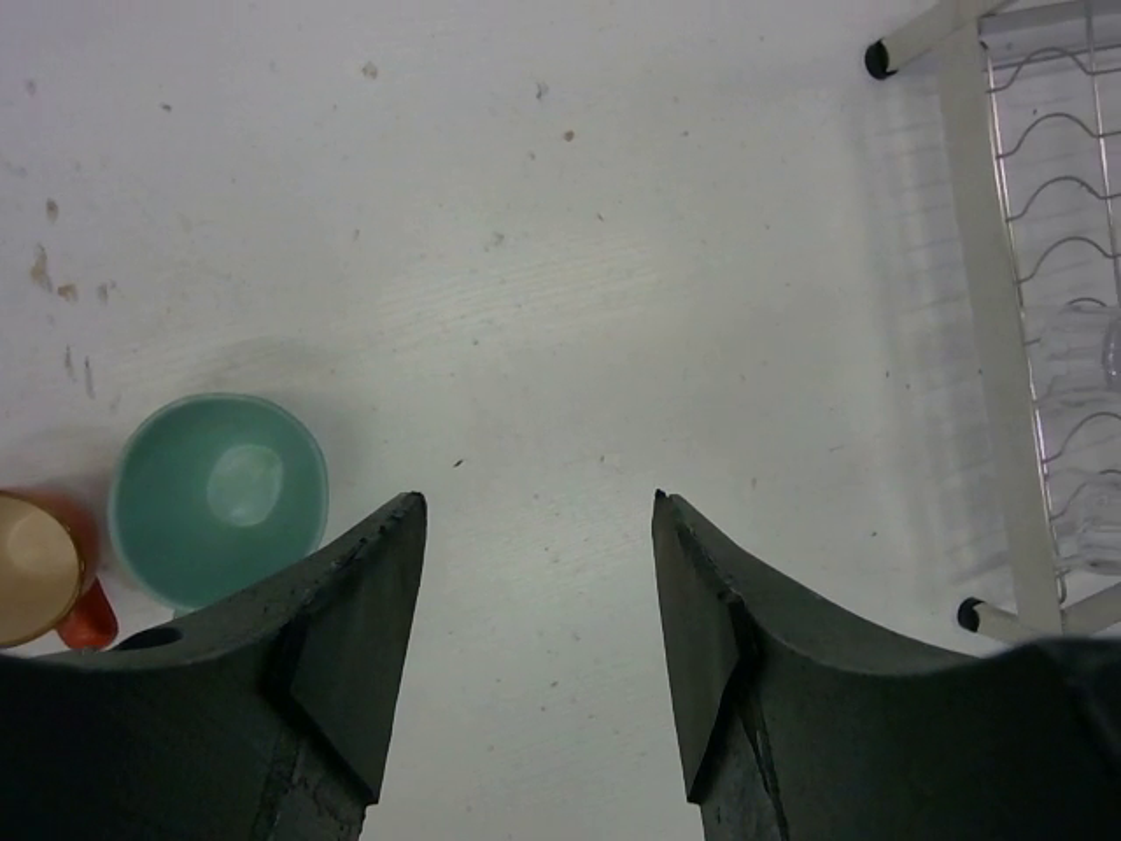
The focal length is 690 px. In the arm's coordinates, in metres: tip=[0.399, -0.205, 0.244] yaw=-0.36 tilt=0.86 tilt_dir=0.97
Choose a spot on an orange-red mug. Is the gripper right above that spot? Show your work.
Orange-red mug: pixel (48, 533)
Going straight down, the gripper lands at: (435, 466)
Offset right in the image ≈ -0.167 m
Offset up in the image ≈ -0.023 m
Image right, in the arm's axes = (cos(yaw), sin(yaw)) = (cos(-0.36), sin(-0.36)) = (0.936, -0.352)
Image up, in the arm's axes = (-sin(yaw), cos(yaw)) = (0.352, 0.936)
Move = offset right × image right + offset up × image up = -0.167 × (0.936, -0.352) + (-0.023) × (0.352, 0.936) = (-0.164, 0.037) m
Target = tip + move = (0.399, -0.205) + (-0.164, 0.037) = (0.235, -0.168) m
Length of the move = √((-0.164)² + 0.037²) = 0.168 m
Lined up (within 0.02 m)? 0.168 ≥ 0.02, so no
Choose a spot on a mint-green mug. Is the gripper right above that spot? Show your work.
Mint-green mug: pixel (219, 480)
Going straight down, the gripper lands at: (435, 466)
Offset right in the image ≈ -0.107 m
Offset up in the image ≈ -0.006 m
Image right, in the arm's axes = (cos(yaw), sin(yaw)) = (cos(-0.36), sin(-0.36)) = (0.936, -0.352)
Image up, in the arm's axes = (-sin(yaw), cos(yaw)) = (0.352, 0.936)
Move = offset right × image right + offset up × image up = -0.107 × (0.936, -0.352) + (-0.006) × (0.352, 0.936) = (-0.102, 0.032) m
Target = tip + move = (0.399, -0.205) + (-0.102, 0.032) = (0.297, -0.173) m
Length of the move = √((-0.102)² + 0.032²) = 0.107 m
Lined up (within 0.02 m)? 0.107 ≥ 0.02, so no
